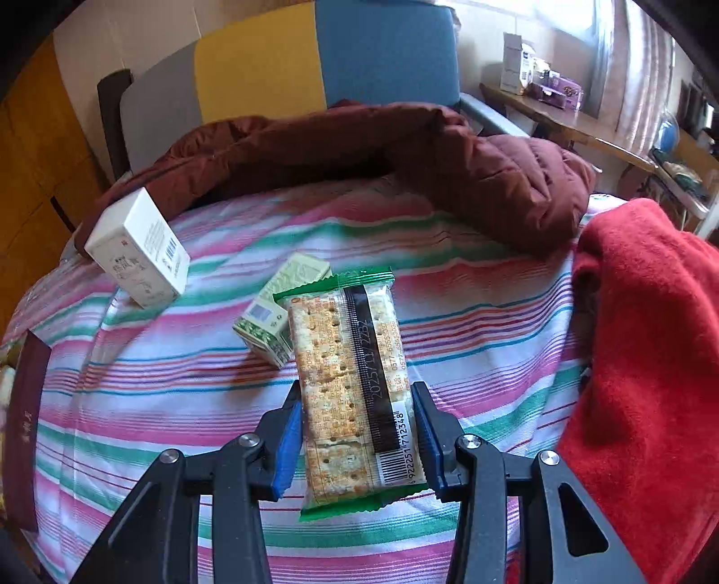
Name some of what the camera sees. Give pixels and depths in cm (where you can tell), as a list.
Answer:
- striped tablecloth (472, 337): 17.7 cm
- red cloth (652, 351)
- green-edged cracker packet (355, 387): 10.1 cm
- small green box (283, 315)
- maroon box lid (27, 418)
- white box (139, 256): 18.4 cm

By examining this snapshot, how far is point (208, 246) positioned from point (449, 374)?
0.262 meters

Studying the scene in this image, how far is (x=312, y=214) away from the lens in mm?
261

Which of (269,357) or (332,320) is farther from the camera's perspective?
(269,357)

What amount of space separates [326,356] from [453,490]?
0.067m

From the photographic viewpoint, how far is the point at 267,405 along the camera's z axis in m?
0.166

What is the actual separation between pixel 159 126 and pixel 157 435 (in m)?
0.994

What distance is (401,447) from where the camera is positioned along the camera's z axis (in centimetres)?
9.1

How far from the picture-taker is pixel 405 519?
0.118m

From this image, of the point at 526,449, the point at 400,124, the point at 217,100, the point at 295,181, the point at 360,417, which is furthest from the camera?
the point at 217,100

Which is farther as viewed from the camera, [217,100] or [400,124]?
[217,100]

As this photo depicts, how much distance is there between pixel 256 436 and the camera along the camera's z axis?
78 millimetres

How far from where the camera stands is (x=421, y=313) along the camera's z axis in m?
0.194

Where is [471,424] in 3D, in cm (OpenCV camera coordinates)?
(6.7, 6.5, 14.5)

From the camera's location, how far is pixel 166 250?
218 mm

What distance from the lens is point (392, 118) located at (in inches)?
8.08

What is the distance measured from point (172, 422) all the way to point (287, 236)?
192 millimetres

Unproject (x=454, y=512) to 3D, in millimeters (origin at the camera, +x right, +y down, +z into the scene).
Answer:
(52, 108, 115)
